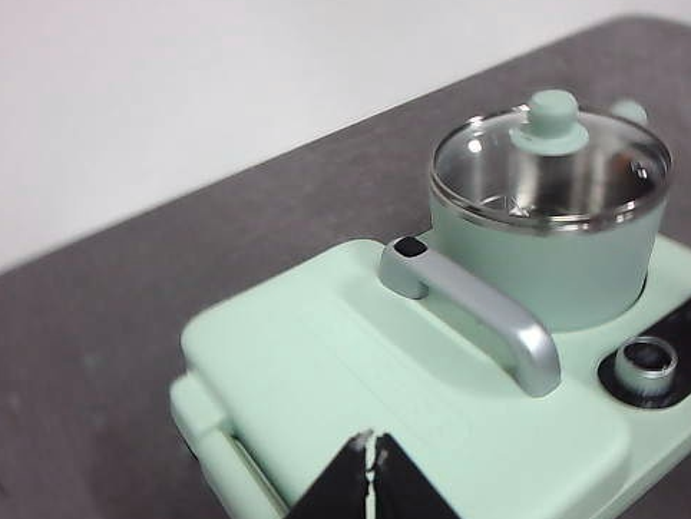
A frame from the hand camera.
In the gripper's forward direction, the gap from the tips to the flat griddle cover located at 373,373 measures 0.243 m.
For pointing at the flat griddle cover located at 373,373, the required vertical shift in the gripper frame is down.
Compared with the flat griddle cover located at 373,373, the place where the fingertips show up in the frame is lower.
